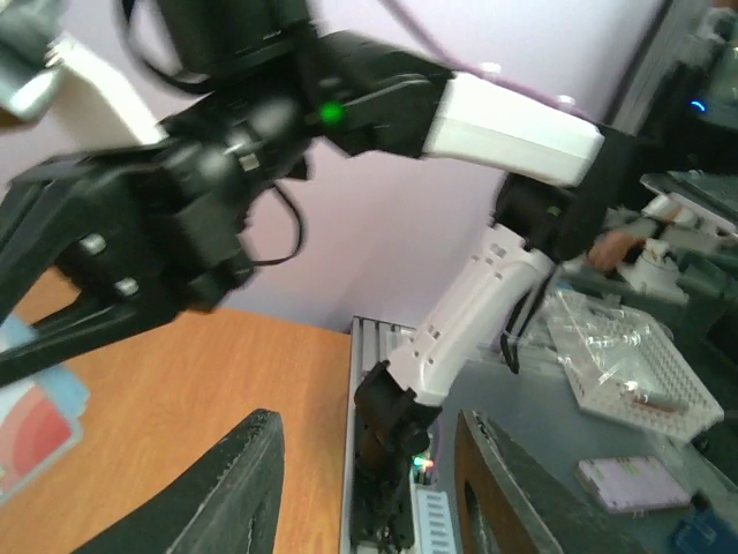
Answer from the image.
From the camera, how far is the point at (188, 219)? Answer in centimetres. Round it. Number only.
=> 16
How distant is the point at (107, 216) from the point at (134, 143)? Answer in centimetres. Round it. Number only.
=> 3
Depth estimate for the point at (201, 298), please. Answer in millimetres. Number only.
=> 177
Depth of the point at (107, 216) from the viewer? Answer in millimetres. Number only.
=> 158
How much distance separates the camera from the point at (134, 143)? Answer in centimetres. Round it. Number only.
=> 17
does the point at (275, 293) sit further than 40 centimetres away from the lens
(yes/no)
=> yes
